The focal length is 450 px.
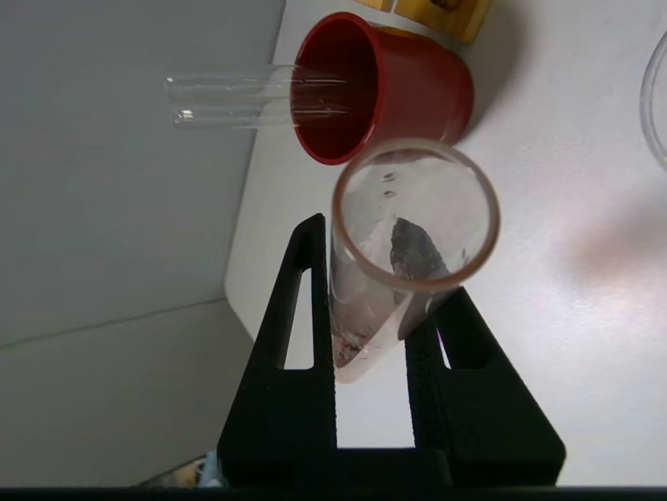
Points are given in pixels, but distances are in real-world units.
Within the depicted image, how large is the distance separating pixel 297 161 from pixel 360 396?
0.230m

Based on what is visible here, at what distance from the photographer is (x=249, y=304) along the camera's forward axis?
555mm

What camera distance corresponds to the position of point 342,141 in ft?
0.925

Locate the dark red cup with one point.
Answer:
(379, 86)

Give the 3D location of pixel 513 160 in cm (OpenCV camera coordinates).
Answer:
(10.8, -5.4, 26.9)

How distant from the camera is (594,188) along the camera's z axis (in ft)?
0.779

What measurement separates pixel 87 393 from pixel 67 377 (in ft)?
0.167

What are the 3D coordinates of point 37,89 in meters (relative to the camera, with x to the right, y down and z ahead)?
(-0.234, -0.127, 0.345)

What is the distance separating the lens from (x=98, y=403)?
616 millimetres

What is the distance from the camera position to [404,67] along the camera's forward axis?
0.231 meters

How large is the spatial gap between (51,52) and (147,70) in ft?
0.243

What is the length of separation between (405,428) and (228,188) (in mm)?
319

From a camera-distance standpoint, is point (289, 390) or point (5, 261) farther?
point (5, 261)

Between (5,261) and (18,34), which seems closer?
(18,34)

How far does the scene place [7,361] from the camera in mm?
486

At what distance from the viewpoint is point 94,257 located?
18.46 inches

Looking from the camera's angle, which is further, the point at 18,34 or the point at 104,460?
the point at 104,460

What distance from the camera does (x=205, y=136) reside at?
17.99 inches
